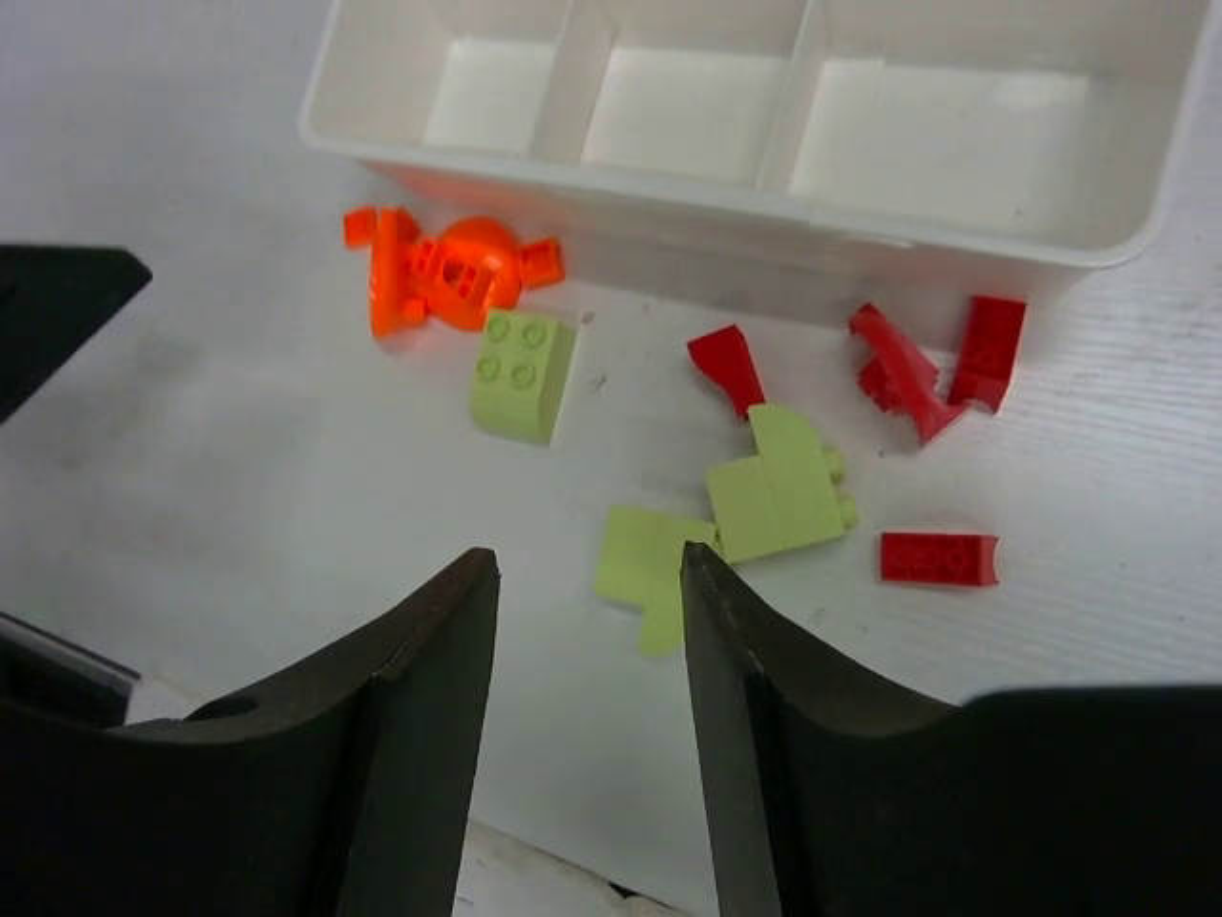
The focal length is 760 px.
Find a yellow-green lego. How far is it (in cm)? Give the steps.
Pixel: (520, 381)
Endpoints: (507, 435), (533, 316)
Span in the image = sqrt((533 - 507)**2 + (435 - 316)**2) = 122 px
True span ~ 4.8 cm
Distance from the camera = focal length * true span / span in the image = 760 * 4.8 / 122 = 29.9 cm
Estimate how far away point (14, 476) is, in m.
0.419
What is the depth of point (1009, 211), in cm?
25.0
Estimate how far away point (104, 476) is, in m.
0.393
